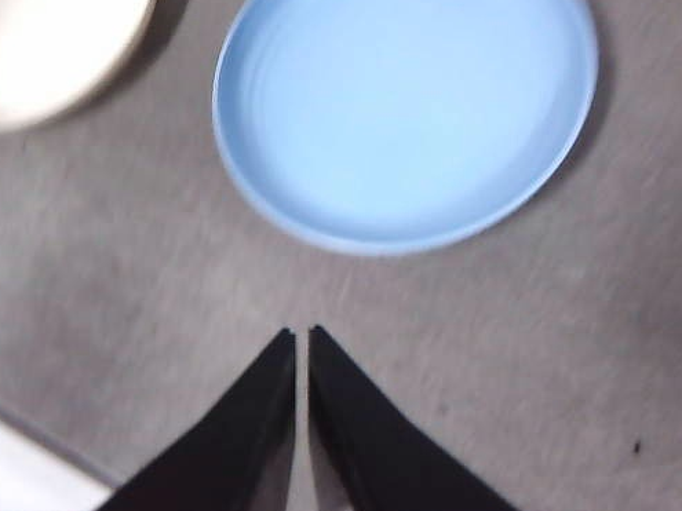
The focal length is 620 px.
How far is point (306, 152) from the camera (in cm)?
35.2
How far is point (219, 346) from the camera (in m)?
0.336
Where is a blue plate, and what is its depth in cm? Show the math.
Pixel: (405, 77)
Endpoints: (218, 143), (591, 19)
Span in the image = sqrt((591 - 218)**2 + (143 - 19)**2) = 393 px
Real span ~ 20.1 cm
Depth = focal length * real span / span in the image = 620 * 20.1 / 393 = 31.7 cm
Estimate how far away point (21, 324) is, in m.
0.377
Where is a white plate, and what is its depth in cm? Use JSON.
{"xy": [35, 4], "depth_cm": 45.3}
